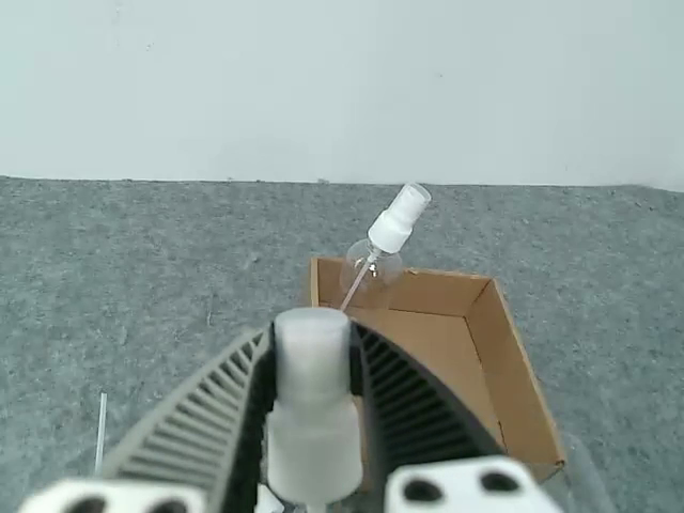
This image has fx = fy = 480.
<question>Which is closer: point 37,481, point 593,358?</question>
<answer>Point 37,481</answer>
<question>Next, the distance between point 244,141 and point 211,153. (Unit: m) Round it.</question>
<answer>0.03 metres</answer>
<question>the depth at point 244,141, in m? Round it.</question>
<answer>0.43 metres</answer>
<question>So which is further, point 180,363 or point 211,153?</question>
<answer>Point 211,153</answer>
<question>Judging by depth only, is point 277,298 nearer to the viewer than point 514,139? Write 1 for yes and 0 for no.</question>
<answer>1</answer>
